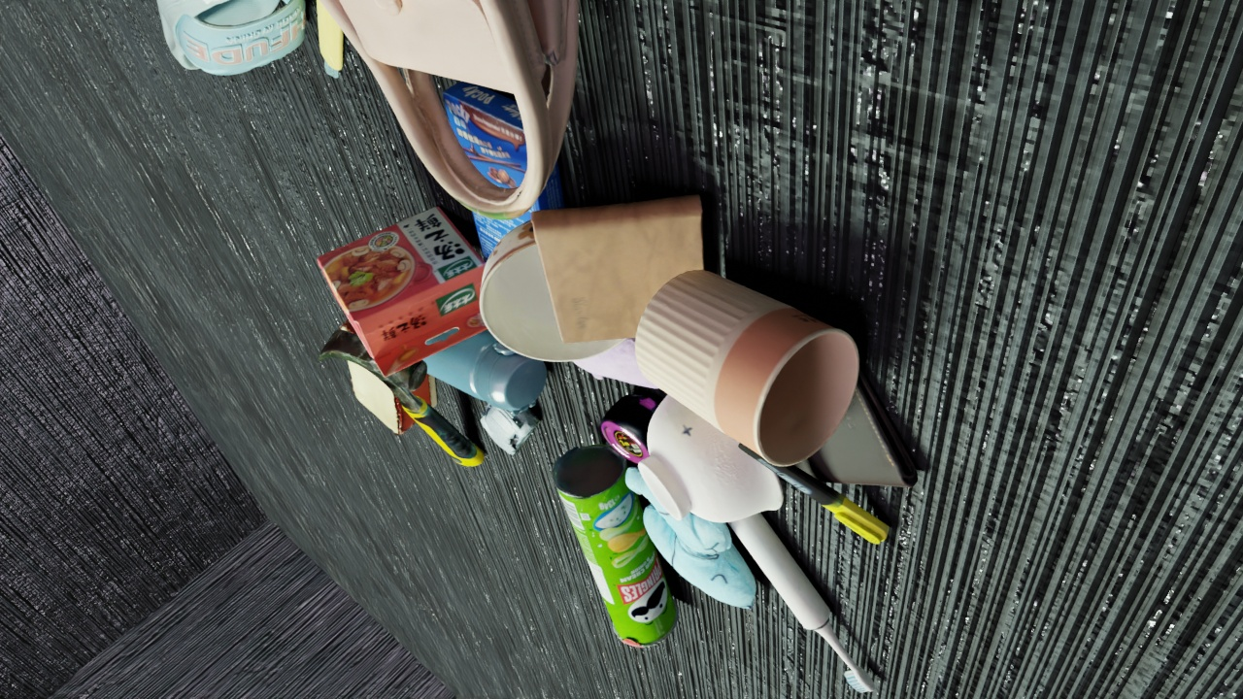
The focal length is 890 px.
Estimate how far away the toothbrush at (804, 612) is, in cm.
71.7
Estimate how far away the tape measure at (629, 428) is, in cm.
72.0
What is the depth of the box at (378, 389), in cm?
103.0
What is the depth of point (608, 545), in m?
0.832
